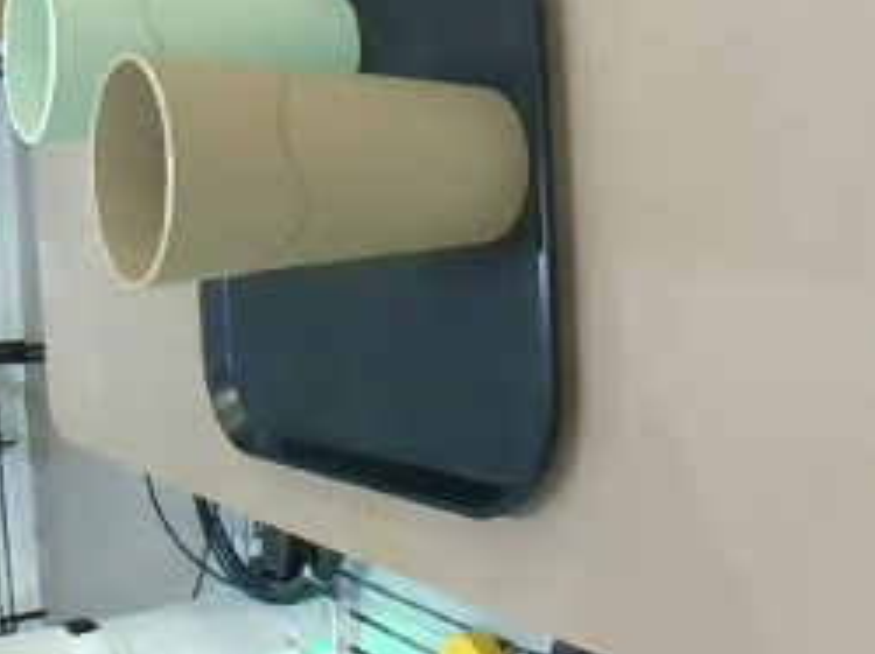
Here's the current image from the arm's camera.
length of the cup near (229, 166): 17 cm.
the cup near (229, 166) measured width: 7 cm.
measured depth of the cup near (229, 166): 42 cm.
